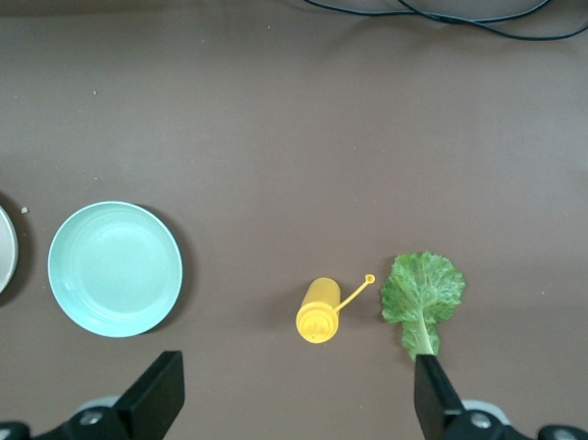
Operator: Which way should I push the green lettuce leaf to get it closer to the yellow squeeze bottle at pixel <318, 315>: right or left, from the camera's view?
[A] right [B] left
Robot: [B] left
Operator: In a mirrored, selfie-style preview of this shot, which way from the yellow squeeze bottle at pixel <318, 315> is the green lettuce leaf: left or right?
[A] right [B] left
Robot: [B] left
